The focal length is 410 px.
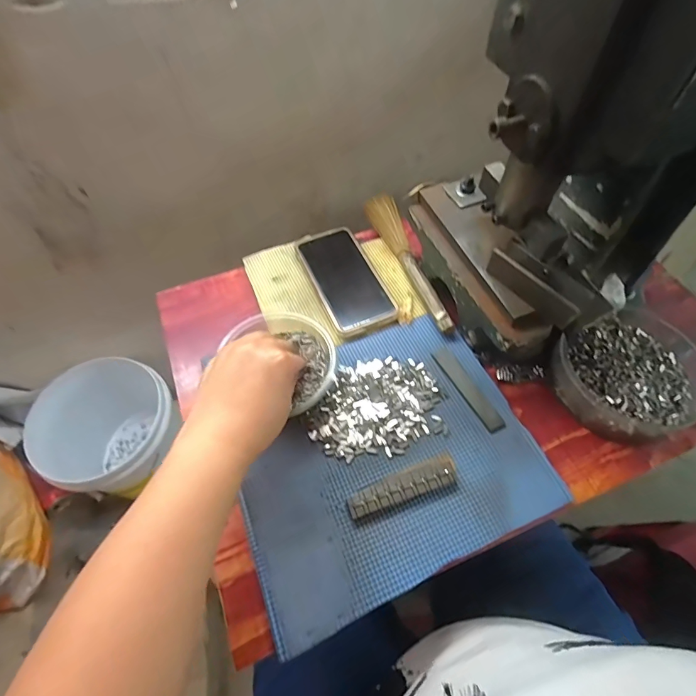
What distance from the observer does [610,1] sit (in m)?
0.231

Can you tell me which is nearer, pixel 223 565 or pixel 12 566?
pixel 223 565

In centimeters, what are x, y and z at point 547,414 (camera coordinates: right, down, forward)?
(20.3, 6.7, 41.6)

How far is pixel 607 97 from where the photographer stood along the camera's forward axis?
0.255m

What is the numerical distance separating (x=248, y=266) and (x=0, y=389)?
734 mm

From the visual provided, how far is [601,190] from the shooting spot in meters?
0.395

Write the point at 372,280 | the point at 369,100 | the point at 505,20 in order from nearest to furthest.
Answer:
the point at 505,20, the point at 372,280, the point at 369,100

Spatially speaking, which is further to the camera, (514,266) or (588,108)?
(514,266)

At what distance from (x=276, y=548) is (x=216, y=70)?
1.754ft

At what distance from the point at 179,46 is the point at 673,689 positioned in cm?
67.0

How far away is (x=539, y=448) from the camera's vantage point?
38.6cm

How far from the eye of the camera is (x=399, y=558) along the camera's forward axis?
0.349 meters

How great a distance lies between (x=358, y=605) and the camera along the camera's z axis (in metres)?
0.326

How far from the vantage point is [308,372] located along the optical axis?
16.13 inches

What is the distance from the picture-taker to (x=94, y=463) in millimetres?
1026

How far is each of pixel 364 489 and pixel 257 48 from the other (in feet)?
1.659

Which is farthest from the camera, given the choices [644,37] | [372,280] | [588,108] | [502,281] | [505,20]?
[372,280]

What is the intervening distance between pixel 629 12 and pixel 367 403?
0.329m

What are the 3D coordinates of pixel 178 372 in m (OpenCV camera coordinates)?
(-0.187, 0.027, 0.451)

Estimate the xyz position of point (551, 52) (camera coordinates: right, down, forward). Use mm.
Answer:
(137, -199, 276)

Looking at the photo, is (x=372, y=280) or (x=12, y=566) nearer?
(x=372, y=280)

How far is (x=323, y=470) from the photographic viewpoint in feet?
1.243

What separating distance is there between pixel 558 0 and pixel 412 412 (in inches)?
12.82
